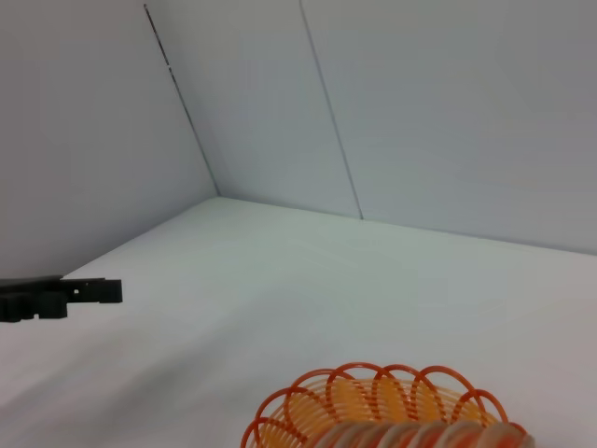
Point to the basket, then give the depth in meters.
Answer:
(308, 411), 0.392 meters

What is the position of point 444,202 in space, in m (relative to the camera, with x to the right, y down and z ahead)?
(0.144, -0.024, 0.582)

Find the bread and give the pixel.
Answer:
(439, 436)

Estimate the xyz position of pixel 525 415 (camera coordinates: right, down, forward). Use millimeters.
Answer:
(137, 119, 355)

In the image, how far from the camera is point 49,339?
27.17 inches

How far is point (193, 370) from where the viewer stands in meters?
0.523

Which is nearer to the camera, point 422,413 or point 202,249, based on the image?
point 422,413

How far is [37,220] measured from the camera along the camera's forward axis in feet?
2.798

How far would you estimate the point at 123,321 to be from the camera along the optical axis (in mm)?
665

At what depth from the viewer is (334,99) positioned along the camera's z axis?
2.076 ft

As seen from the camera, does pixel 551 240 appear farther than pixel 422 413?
Yes

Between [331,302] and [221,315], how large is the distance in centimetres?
12.6

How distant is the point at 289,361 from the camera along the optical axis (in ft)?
1.598

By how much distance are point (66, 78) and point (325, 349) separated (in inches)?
23.69

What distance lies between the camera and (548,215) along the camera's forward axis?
49.5 centimetres

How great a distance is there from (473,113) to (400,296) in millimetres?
176

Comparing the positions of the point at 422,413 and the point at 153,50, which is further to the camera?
the point at 153,50

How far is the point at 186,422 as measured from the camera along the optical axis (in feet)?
1.504

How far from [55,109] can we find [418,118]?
0.560 meters
